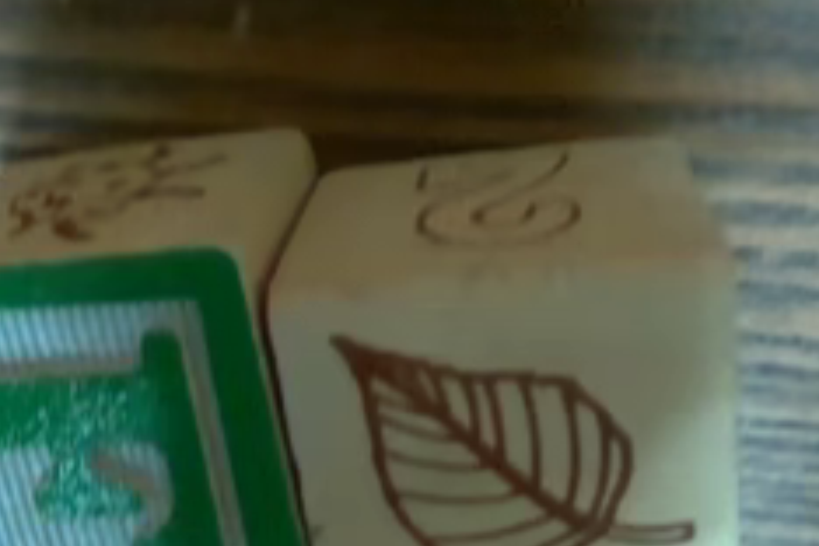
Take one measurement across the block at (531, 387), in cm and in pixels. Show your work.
Real span ~ 3.0 cm
Edges: (285, 402), (732, 376)
Span in the image = sqrt((732 - 285)**2 + (402 - 376)**2) = 448 px
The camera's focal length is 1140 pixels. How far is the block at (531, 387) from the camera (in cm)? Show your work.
Depth = focal length * real span / span in the image = 1140 * 3.0 / 448 = 7.6 cm
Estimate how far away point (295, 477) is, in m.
0.080
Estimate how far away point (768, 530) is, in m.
0.113
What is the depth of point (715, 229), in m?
0.075
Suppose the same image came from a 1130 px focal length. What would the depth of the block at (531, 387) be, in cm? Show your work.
Depth = focal length * real span / span in the image = 1130 * 3.0 / 448 = 7.6 cm
